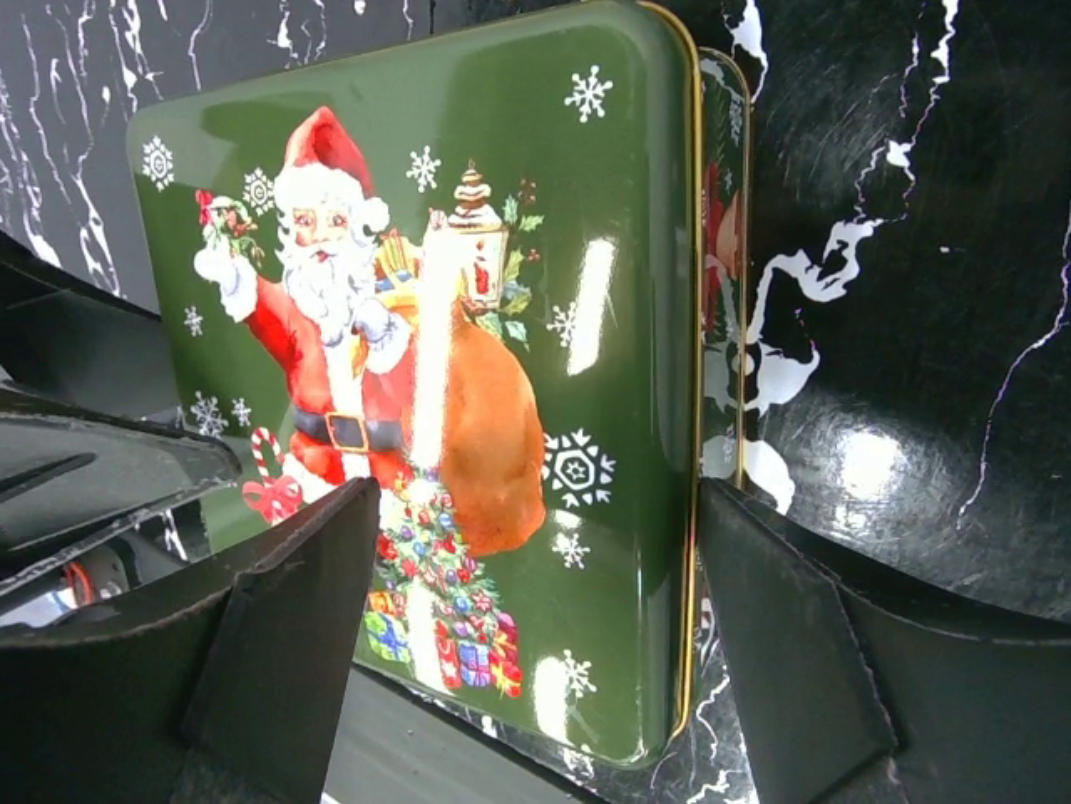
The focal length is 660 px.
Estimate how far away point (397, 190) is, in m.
0.142
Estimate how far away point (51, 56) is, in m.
0.295
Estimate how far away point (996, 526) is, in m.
0.163
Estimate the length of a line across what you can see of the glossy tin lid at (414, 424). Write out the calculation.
Physical span: about 16.2 cm
Edge pixels: (414, 46), (414, 682)
Span in the image = 682 - 46 = 636 px
